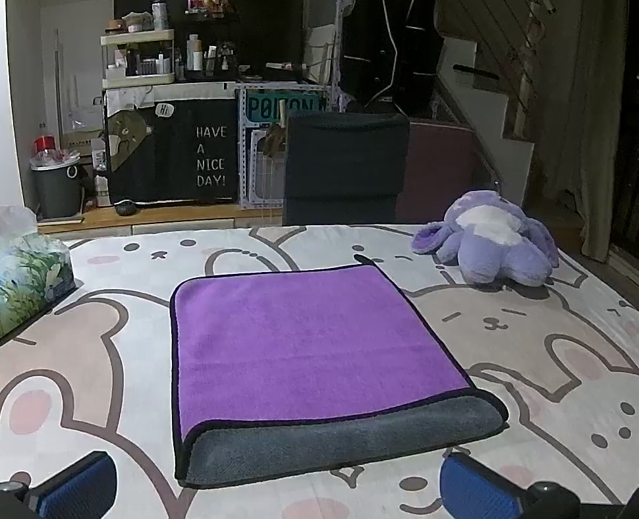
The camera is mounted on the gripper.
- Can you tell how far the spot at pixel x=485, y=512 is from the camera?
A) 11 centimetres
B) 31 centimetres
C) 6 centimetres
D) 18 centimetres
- A
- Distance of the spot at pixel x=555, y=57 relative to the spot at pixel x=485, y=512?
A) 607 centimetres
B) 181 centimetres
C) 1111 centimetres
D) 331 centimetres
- D
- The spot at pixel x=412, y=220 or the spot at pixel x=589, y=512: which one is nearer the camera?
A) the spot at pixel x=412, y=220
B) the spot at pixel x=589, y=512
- B
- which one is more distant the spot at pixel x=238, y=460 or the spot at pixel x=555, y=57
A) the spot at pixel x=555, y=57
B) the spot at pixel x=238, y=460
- A
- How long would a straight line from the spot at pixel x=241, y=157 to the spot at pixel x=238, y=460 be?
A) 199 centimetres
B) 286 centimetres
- A
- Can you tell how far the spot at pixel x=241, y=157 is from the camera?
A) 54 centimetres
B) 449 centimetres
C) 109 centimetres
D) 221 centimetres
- D
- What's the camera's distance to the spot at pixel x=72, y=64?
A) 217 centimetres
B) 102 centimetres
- A
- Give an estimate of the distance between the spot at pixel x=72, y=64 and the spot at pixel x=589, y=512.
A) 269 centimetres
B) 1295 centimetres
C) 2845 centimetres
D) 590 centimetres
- A
